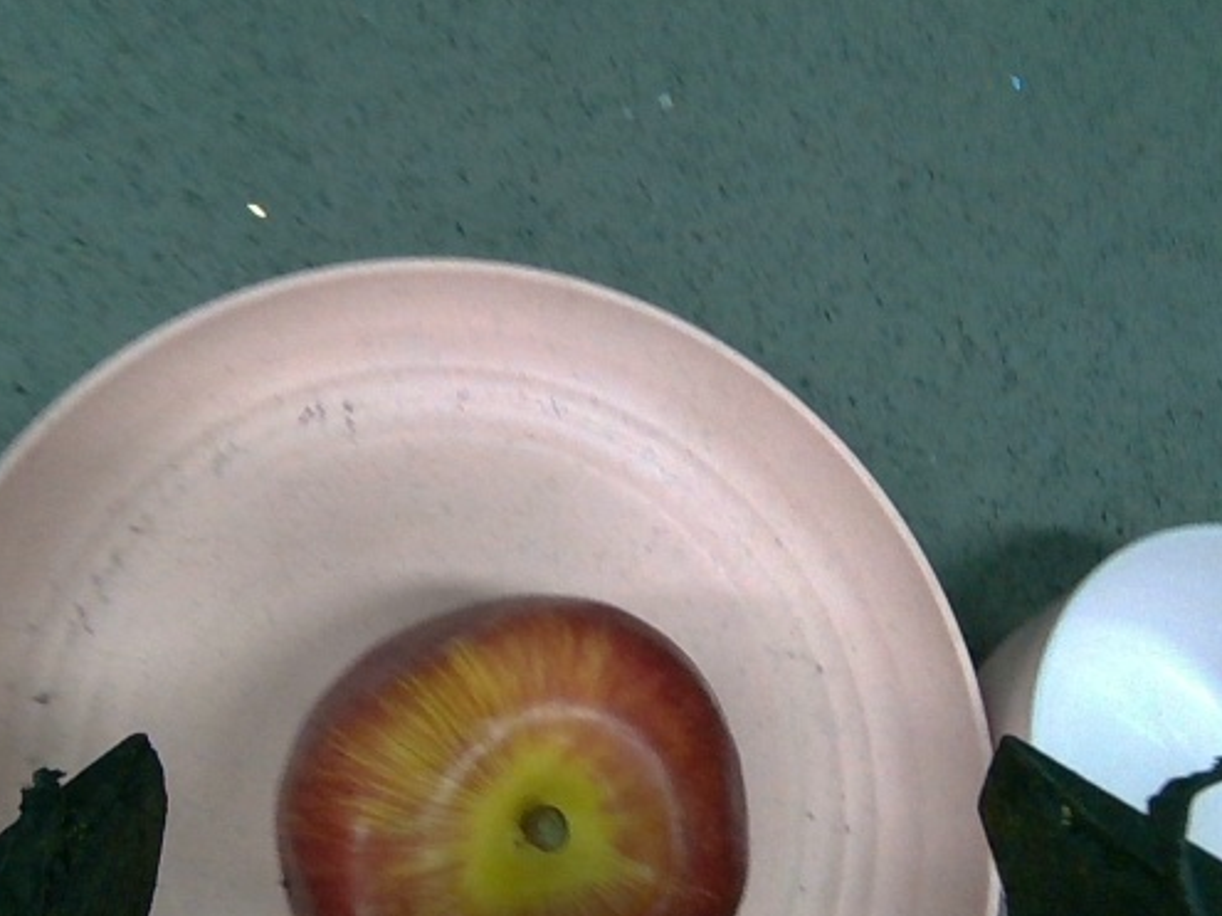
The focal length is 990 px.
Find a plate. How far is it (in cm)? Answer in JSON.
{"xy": [351, 453], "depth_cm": 22.8}
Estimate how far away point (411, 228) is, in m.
0.26
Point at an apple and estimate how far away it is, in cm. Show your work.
Position in the image: (514, 818)
Opposite edges: (291, 897), (738, 775)
Span in the image = sqrt((738 - 291)**2 + (897 - 775)**2) = 463 px
True span ~ 7.2 cm
Depth = focal length * true span / span in the image = 990 * 7.2 / 463 = 15.4 cm
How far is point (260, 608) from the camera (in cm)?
21.7
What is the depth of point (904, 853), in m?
0.22
